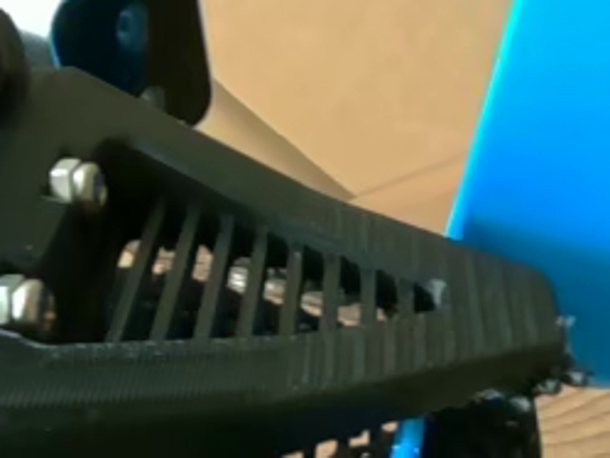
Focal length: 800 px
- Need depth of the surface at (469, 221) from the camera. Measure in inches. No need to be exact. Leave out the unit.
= 4
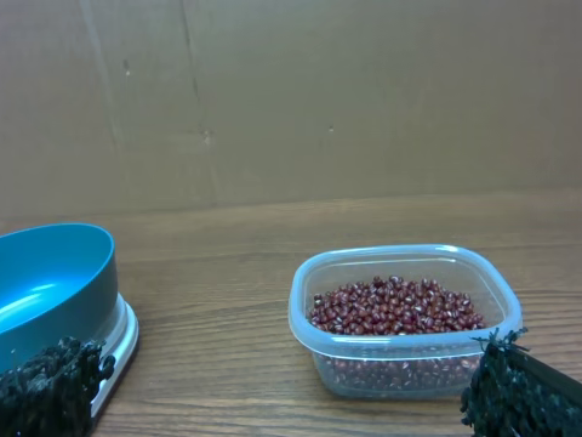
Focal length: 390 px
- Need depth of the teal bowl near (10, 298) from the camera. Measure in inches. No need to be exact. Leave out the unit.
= 15
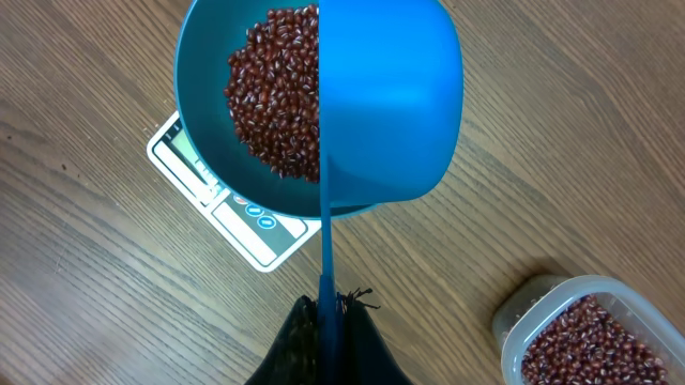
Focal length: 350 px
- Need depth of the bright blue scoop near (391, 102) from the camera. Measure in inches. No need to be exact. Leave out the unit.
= 4
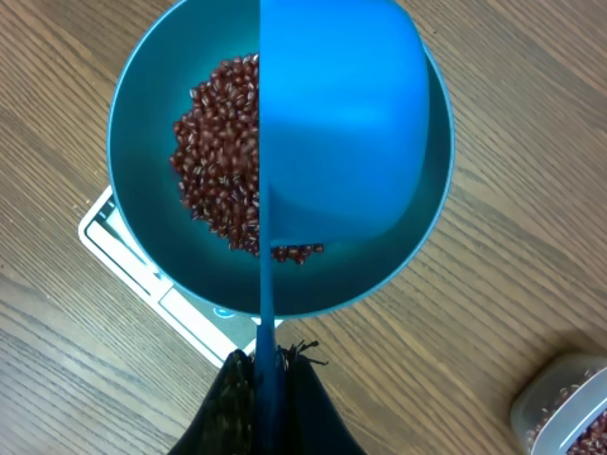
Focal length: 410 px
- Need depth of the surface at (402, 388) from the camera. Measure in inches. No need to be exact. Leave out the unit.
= 12
